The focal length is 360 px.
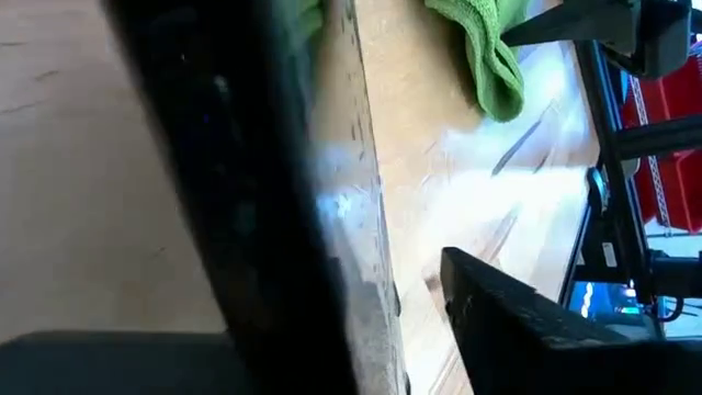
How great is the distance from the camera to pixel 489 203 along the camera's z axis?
24.0 centimetres

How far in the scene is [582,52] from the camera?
1.572ft

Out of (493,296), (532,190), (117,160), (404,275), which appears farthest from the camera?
(532,190)

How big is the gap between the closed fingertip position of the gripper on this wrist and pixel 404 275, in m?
0.062

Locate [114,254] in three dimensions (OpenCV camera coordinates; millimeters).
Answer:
(-61, 13, 90)

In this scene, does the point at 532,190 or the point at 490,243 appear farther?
the point at 532,190

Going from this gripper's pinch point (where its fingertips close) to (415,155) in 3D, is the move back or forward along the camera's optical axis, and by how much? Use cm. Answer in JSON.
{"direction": "forward", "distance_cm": 7.2}

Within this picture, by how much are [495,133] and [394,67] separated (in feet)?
0.377

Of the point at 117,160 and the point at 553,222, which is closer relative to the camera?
the point at 117,160

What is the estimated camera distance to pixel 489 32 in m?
0.204

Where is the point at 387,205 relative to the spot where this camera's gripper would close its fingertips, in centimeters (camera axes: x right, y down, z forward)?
(0.5, -1.7, 5.3)

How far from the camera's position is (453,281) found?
8.4 centimetres

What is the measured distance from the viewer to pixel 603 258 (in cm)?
59.6

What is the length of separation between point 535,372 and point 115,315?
9.5cm

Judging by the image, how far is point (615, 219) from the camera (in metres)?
0.561

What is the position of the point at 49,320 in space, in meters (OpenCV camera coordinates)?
(-0.070, 0.027, 0.080)

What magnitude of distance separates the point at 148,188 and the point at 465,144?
0.590 feet

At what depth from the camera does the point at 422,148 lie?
0.612 ft

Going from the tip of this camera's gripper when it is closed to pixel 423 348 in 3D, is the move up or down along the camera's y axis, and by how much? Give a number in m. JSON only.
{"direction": "down", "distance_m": 0.054}

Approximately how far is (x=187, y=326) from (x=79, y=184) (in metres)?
0.047

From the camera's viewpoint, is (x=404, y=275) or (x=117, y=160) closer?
(x=117, y=160)

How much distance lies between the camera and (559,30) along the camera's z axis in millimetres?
245

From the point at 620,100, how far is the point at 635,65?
0.358 metres

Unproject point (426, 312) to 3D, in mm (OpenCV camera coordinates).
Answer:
(36, 56, 179)

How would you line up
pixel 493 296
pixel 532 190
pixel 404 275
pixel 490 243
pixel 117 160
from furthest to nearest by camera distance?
1. pixel 532 190
2. pixel 490 243
3. pixel 404 275
4. pixel 117 160
5. pixel 493 296

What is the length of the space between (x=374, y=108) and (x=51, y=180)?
0.118 metres

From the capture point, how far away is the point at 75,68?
86 mm
